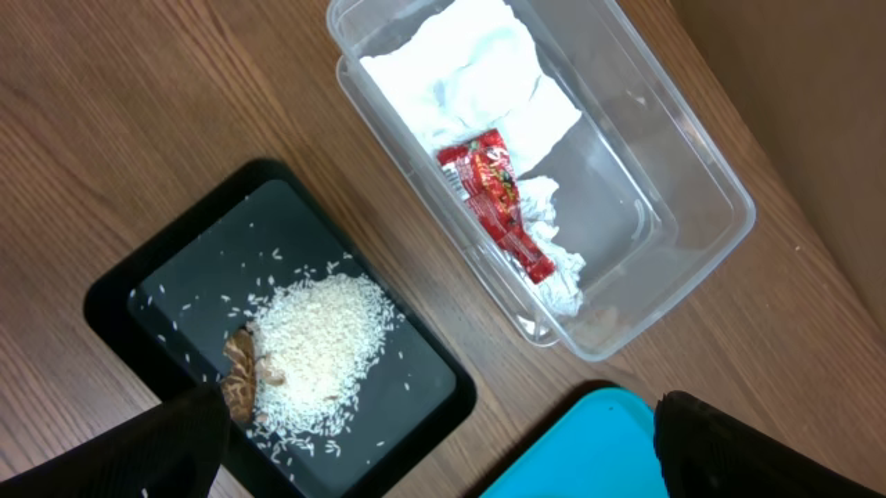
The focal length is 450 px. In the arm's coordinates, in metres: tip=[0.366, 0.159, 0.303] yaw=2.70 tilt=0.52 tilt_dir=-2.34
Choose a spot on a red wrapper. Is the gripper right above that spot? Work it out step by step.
Red wrapper: at (478, 170)
Where the gripper would land: (380, 302)
Error right in the image ≈ 0.078 m
Error up in the image ≈ 0.112 m
Image right, in the arm's axes = (cos(yaw), sin(yaw)) = (cos(2.70), sin(2.70)) = (-0.904, 0.427)
Image up, in the arm's axes = (-sin(yaw), cos(yaw)) = (-0.427, -0.904)
Move = error right · image right + error up · image up = 0.078 · (-0.904, 0.427) + 0.112 · (-0.427, -0.904) = (-0.118, -0.068) m
New position = tip + move = (0.366, 0.159) + (-0.118, -0.068) = (0.248, 0.091) m
Length of the move = √((-0.118)² + (-0.068)²) = 0.136 m
Lined up (within 0.02 m)? 0.136 ≥ 0.02, so no
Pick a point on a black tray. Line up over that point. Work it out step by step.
Black tray: at (208, 257)
Where the gripper would land: (380, 302)
Error right in the image ≈ -0.145 m
Error up in the image ≈ 0.038 m
Image right, in the arm's axes = (cos(yaw), sin(yaw)) = (cos(2.70), sin(2.70)) = (-0.904, 0.427)
Image up, in the arm's axes = (-sin(yaw), cos(yaw)) = (-0.427, -0.904)
Move = error right · image right + error up · image up = -0.145 · (-0.904, 0.427) + 0.038 · (-0.427, -0.904) = (0.115, -0.096) m
New position = tip + move = (0.366, 0.159) + (0.115, -0.096) = (0.481, 0.063) m
Length of the move = √(0.115² + (-0.096)²) = 0.150 m
Already lined up (within 0.02 m)? 0.150 ≥ 0.02, so no
